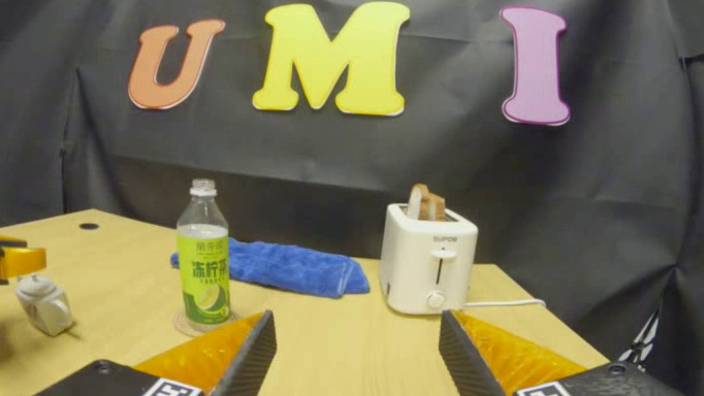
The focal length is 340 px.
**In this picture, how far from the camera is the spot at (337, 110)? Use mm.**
About 708 mm.

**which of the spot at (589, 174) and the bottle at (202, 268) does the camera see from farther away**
The spot at (589, 174) is further.

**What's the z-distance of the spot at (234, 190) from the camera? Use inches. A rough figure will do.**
I'd say 31 in.

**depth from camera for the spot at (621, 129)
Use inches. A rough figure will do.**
Depth: 21 in.

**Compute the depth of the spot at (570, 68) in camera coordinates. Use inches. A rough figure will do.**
That's 21 in.

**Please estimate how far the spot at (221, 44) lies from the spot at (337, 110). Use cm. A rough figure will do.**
Somewhere around 43 cm.

